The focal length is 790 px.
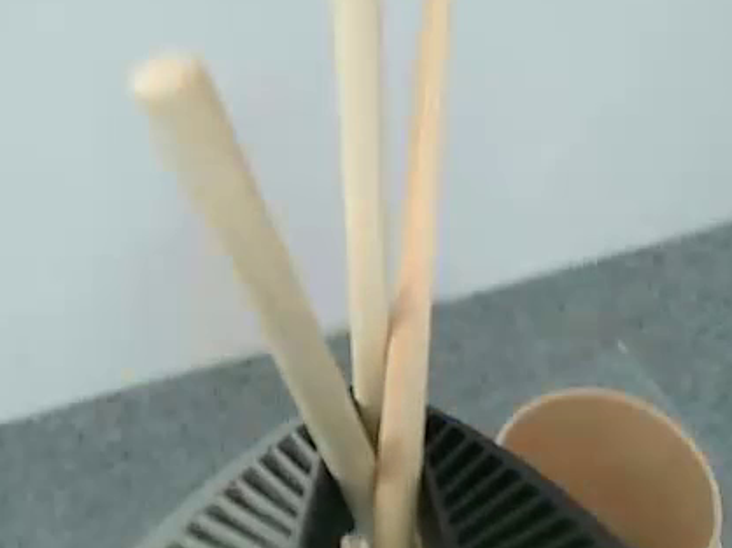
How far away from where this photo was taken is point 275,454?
0.363ft

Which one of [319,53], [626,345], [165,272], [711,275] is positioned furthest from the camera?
[711,275]

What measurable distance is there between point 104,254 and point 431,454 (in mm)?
373

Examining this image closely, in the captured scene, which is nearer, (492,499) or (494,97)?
(492,499)

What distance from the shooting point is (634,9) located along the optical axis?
1.652 ft

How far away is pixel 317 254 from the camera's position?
519 millimetres

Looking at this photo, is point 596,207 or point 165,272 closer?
point 165,272

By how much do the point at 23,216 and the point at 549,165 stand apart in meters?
0.34

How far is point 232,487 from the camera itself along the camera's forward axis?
0.10 m

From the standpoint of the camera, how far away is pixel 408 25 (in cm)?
44.4

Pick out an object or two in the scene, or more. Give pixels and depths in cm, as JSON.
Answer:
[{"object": "paper cup", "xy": [620, 468], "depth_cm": 29.5}]

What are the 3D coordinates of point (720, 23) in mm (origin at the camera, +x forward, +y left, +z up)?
(544, -249, 176)

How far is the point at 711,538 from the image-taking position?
0.24 m

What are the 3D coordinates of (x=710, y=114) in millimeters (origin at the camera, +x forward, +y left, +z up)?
(598, -267, 124)

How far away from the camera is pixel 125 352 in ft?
1.65

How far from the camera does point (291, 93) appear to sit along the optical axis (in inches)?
17.30

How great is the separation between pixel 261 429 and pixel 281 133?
0.604ft

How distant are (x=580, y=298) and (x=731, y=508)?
0.20 meters
